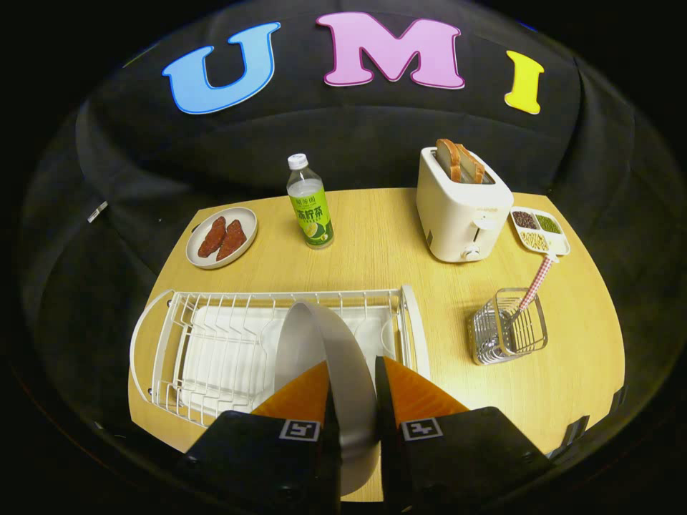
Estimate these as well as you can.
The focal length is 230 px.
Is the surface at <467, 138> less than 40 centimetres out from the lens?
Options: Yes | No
No

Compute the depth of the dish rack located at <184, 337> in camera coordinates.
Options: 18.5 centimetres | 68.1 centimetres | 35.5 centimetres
35.5 centimetres

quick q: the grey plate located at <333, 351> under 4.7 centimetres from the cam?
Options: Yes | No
No

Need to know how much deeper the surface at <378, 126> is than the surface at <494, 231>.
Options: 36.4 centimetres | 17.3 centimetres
17.3 centimetres

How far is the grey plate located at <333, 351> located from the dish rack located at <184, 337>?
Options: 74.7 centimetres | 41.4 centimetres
41.4 centimetres

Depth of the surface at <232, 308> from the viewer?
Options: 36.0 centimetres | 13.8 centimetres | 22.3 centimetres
36.0 centimetres

